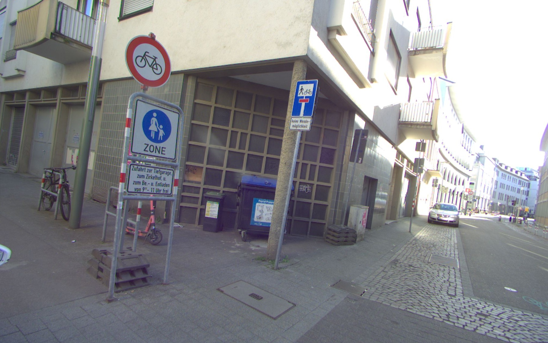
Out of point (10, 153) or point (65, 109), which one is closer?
point (65, 109)

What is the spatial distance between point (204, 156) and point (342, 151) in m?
3.77

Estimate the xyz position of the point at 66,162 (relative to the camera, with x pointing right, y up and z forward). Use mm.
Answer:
(-8214, 621, 11109)

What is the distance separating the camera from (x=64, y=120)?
11107mm

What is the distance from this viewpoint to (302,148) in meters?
7.61

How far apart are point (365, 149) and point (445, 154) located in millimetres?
41021

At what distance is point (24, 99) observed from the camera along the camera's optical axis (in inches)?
533

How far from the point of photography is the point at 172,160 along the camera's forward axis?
3.45 metres

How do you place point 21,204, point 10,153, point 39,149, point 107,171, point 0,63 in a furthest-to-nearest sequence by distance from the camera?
point 10,153 > point 0,63 > point 39,149 > point 107,171 > point 21,204

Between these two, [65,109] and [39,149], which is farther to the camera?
[39,149]

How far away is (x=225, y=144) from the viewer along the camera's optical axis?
7276 millimetres

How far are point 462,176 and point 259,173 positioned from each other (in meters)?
63.5

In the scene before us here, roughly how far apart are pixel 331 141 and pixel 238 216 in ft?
10.8

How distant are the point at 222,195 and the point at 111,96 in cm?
506

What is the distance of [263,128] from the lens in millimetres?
7445

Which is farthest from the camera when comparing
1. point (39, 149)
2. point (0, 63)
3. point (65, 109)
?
point (0, 63)

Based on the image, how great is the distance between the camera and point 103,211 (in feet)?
24.6

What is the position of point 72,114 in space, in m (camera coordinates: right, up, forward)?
(-7.95, 2.46, 11.08)

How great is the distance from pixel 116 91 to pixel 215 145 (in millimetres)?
3901

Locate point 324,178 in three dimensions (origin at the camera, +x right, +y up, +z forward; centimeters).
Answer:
(138, 1, 783)

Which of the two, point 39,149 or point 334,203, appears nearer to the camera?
point 334,203

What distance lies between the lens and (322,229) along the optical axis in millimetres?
7870

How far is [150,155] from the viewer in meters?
3.22
